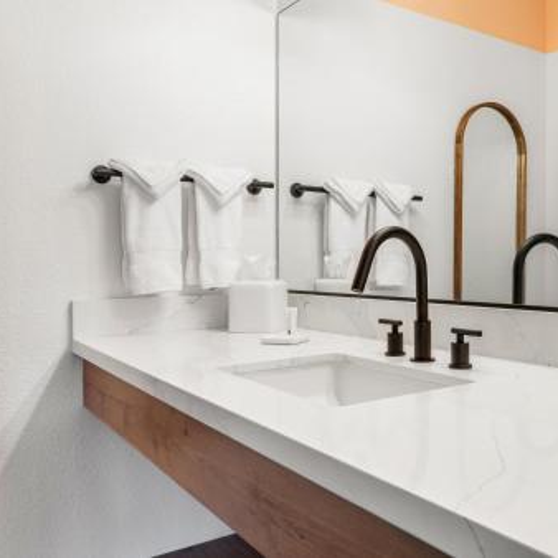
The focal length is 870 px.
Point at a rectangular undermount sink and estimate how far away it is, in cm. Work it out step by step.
Pixel: (344, 378)
Edges: (228, 370), (469, 382)
Size in pixels = √((469 - 228)² + (382 - 370)²) = 241 px
Actual size ≈ 53.3 cm
Distance = focal length × actual size / size in pixels = 870 × 53.3 / 241 = 192.4 cm
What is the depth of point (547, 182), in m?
1.74
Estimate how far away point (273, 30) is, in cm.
258.1
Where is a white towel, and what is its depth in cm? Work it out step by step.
Pixel: (151, 226)
Edges: (147, 162), (154, 293)
Size in pixels = √((154 - 147)² + (293 - 162)²) = 131 px
Actual size ≈ 33.2 cm
Distance = focal length × actual size / size in pixels = 870 × 33.2 / 131 = 220.5 cm
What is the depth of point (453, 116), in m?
2.00
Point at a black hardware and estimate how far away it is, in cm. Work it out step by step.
Pixel: (114, 174)
Edges: (91, 172), (273, 187)
Size in pixels = √((273 - 91)² + (187 - 172)²) = 183 px
Actual size ≈ 46.0 cm
Distance = focal length × actual size / size in pixels = 870 × 46.0 / 183 = 218.7 cm
